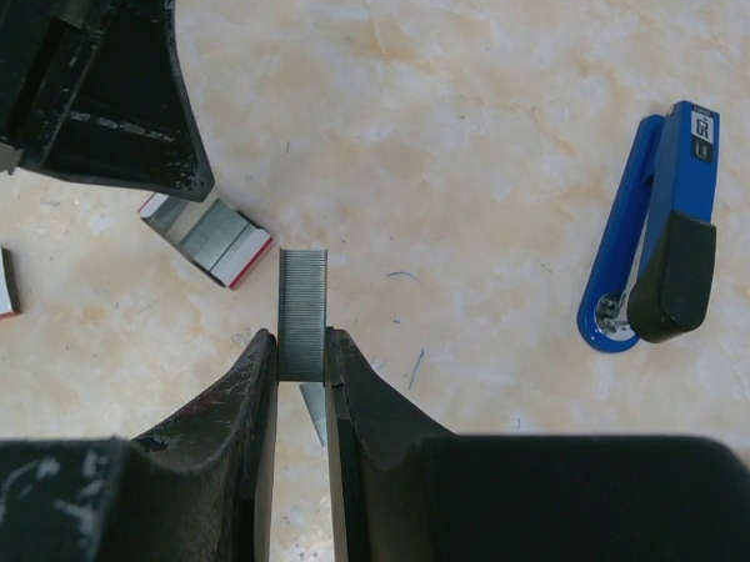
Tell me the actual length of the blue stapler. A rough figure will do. 14 centimeters
